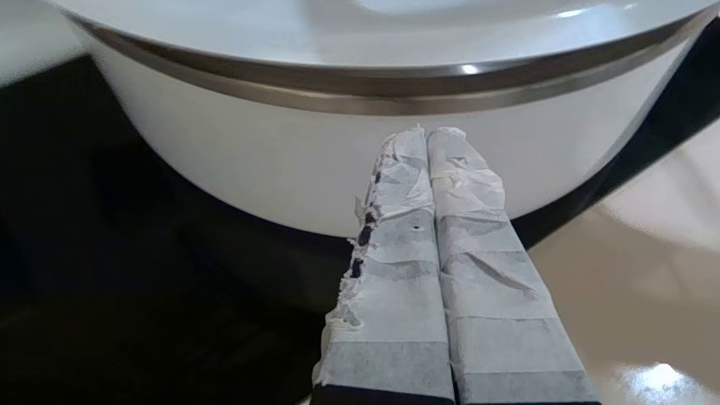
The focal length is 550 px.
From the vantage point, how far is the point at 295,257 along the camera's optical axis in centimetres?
26.7

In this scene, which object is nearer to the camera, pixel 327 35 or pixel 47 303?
pixel 327 35

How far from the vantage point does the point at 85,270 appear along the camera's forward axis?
265mm

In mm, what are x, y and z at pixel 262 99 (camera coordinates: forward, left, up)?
(175, 31, 33)

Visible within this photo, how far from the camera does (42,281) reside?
0.263 m

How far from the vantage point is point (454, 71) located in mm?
159

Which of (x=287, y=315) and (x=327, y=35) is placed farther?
(x=287, y=315)

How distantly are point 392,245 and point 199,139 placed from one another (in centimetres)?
14.2

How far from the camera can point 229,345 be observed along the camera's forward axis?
248 mm

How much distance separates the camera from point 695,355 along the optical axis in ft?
0.809

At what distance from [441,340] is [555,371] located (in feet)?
0.054

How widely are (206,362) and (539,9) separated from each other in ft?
0.634

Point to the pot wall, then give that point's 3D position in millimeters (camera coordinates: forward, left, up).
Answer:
(259,156), at (213, 38, 18)

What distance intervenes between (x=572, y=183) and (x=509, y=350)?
0.641 ft

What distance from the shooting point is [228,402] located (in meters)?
0.234

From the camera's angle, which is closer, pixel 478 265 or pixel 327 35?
pixel 478 265

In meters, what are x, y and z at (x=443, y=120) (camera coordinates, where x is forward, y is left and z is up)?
(0.181, -0.028, 0.027)

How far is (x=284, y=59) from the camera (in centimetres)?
15.2
